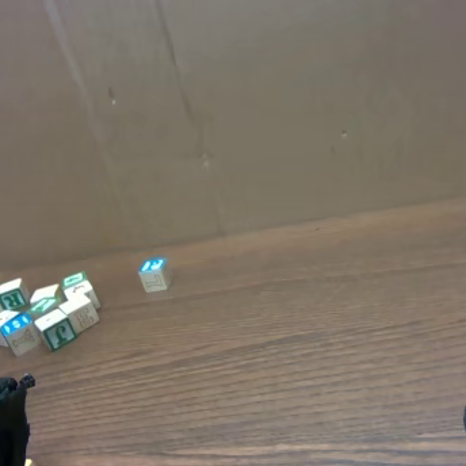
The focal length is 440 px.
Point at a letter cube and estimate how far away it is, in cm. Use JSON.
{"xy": [53, 324], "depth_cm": 47.3}
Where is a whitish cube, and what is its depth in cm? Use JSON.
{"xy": [156, 277], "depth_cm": 54.0}
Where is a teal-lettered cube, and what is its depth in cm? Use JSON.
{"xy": [11, 293], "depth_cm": 58.2}
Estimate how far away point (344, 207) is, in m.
0.62
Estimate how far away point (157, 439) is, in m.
0.33
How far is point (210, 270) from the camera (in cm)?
56.9
